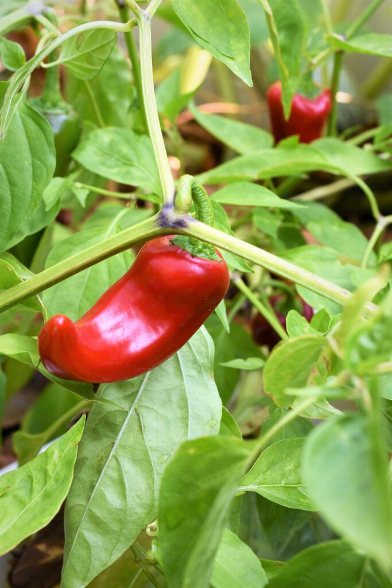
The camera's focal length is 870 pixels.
the green leaf near (89, 277) physical width	33mm
Euclidean the green leaf near (89, 277)–the thick green stem near (270, 263)	118mm
approx. length of the thick green stem near (270, 263)	77mm
